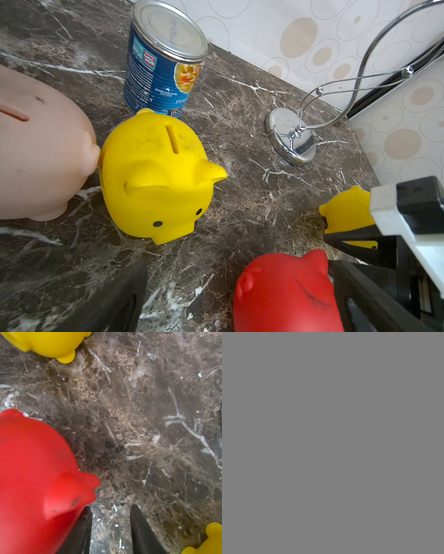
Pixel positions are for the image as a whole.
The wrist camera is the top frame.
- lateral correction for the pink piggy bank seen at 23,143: left
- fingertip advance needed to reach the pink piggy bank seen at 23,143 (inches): 1.8
